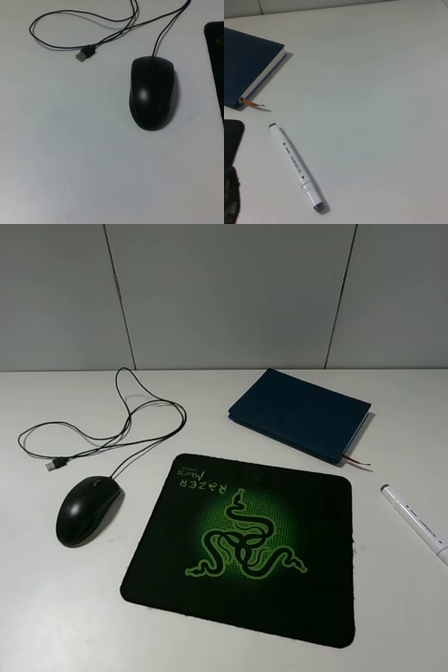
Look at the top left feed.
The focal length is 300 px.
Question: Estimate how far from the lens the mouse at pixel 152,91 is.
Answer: 376 millimetres

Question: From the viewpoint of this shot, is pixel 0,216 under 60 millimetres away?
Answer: no

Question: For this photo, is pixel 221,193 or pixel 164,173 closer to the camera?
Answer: pixel 221,193

